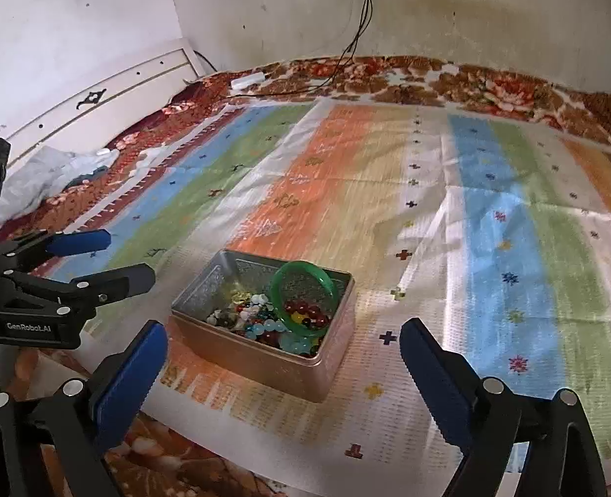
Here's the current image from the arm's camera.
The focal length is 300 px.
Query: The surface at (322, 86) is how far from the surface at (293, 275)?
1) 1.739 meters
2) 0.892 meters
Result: 2) 0.892 meters
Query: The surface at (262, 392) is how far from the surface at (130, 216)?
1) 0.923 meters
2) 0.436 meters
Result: 2) 0.436 meters
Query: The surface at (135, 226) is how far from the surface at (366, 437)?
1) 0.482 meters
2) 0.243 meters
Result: 1) 0.482 meters
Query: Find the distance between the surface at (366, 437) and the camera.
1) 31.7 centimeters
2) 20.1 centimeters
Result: 2) 20.1 centimeters
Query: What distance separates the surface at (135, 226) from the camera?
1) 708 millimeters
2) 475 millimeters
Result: 2) 475 millimeters
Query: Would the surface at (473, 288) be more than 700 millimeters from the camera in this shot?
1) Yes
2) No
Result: 2) No
